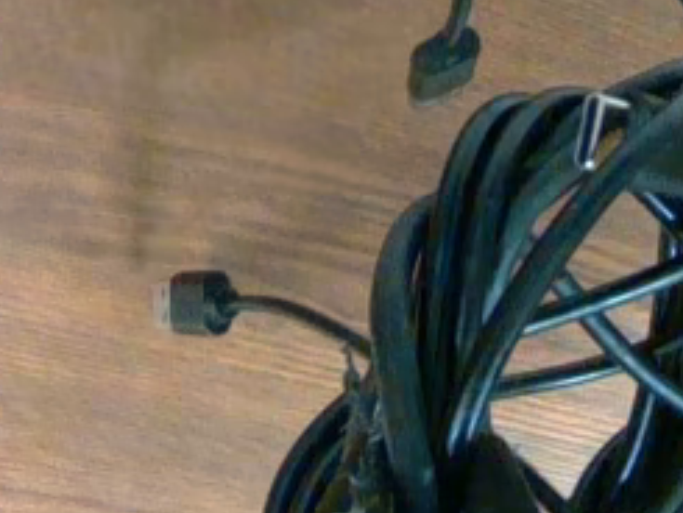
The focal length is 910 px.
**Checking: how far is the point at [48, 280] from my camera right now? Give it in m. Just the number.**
0.246

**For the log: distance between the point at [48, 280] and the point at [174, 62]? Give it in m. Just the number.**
0.066

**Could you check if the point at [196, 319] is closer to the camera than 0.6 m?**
yep

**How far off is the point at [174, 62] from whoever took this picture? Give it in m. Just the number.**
0.251

